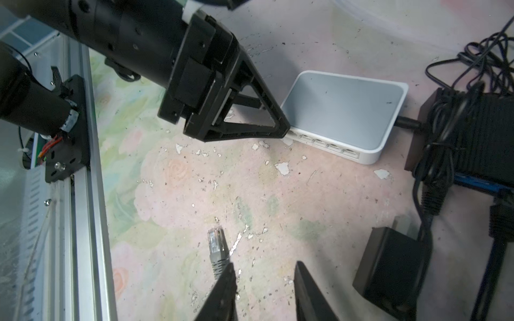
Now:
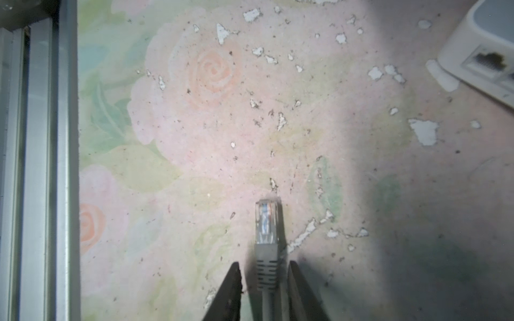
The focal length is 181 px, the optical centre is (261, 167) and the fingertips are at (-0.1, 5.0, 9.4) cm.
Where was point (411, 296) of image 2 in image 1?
[294, 256]
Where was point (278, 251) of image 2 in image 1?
[223, 254]
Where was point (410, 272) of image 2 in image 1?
[291, 243]
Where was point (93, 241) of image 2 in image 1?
[122, 289]
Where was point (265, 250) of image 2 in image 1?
[215, 256]
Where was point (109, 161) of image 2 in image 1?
[127, 237]
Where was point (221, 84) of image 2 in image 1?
[182, 174]
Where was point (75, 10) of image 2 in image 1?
[99, 158]
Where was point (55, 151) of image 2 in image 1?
[94, 242]
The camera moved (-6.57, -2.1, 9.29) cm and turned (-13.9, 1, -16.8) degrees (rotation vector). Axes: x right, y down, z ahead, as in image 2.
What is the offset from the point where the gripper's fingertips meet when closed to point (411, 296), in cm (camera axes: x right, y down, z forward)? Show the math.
Same point in image 1: (294, 256)
Lens distortion: small
With the camera's turn undone = (294, 256) rotated by (13.9, -1, 16.8) degrees = (269, 211)
Parallax in x = 269 − 411 = -142 px
Pixels from centre = 269 − 261 = 8 px
Depth = (focal length × move right − pixels from centre × move ahead) / parallax = (181 × (-6.57) − 8 × 9.29) / (-142) = (-1189.17 − 74.32) / (-142) = -1263.49 / (-142) = 8.9 cm
Right of the camera ≈ 7.4 cm
Down from the camera ≈ 5.9 cm
From the fingertips = (right, down, depth) − fingertips = (7.4, 5.9, 8.9) − (-0.1, 5.0, 9.4) = (7.5, 0.9, -0.5) cm
Would closing now pinch that exact spot? no
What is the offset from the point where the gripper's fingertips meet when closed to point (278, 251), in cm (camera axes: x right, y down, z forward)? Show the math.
Same point in image 1: (223, 254)
Lens distortion: small
With the camera's turn undone = (223, 254) rotated by (13.9, -1, 16.8) degrees = (207, 192)
Parallax in x = 207 − 278 = -71 px
Pixels from centre = 207 − 261 = -54 px
Depth = (focal length × move right − pixels from centre × move ahead) / parallax = (181 × (-6.57) − (-54) × 9.29) / (-71) = (-1189.17 − (-501.66)) / (-71) = -687.51 / (-71) = 9.7 cm
Right of the camera ≈ 0.9 cm
Down from the camera ≈ 4.2 cm
From the fingertips = (right, down, depth) − fingertips = (0.9, 4.2, 9.7) − (-0.1, 5.0, 9.4) = (1.0, -0.8, 0.3) cm
Would closing now pinch that exact spot? maybe
